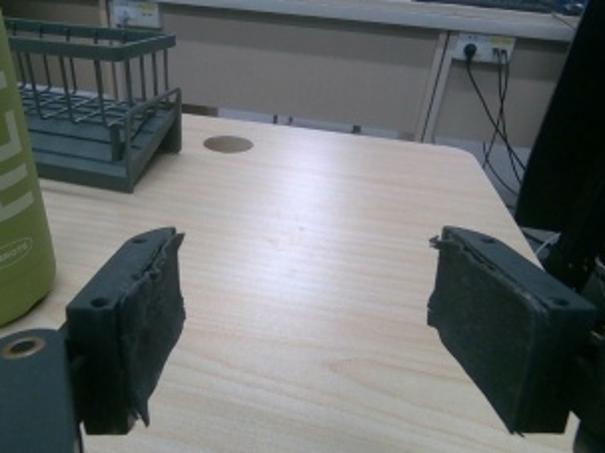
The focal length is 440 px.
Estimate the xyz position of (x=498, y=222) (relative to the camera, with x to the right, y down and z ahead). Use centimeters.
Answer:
(15.0, -0.3, 34.7)

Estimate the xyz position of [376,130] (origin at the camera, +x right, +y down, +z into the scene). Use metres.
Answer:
(0.271, -0.357, 1.639)

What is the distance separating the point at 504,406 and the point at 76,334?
74mm

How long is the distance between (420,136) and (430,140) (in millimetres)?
39

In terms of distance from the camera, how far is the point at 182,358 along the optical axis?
18.9cm

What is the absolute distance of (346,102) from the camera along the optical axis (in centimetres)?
158.4

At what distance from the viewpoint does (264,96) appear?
159.7 cm

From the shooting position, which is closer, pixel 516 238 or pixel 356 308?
pixel 356 308

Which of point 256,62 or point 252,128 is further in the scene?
point 256,62

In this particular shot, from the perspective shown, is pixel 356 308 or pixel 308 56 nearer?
pixel 356 308

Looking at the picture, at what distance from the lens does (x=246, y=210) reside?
0.316m

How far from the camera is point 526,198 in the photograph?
4.650 feet

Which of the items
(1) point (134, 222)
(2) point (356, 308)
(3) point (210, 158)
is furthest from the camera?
(3) point (210, 158)

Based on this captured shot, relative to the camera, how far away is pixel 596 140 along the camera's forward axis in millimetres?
1268

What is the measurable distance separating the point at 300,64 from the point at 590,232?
3.410 ft

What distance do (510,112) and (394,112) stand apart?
38.8 cm

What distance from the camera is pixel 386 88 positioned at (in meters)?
1.547

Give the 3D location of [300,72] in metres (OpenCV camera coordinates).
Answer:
(-0.010, -0.545, 1.538)

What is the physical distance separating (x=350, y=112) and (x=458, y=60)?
0.388 m

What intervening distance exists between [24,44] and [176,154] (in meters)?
0.147

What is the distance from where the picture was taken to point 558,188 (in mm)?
1367

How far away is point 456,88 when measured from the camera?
5.020ft

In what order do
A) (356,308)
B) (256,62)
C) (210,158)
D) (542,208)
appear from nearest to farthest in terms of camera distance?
(356,308) < (210,158) < (542,208) < (256,62)
